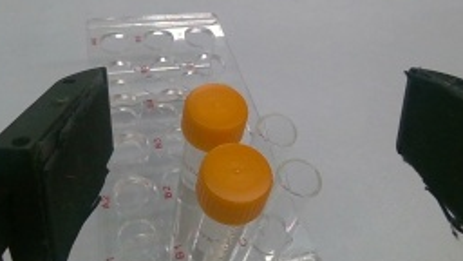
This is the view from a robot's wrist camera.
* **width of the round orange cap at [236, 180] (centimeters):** 2.0
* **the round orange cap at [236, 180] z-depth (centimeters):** 10.8
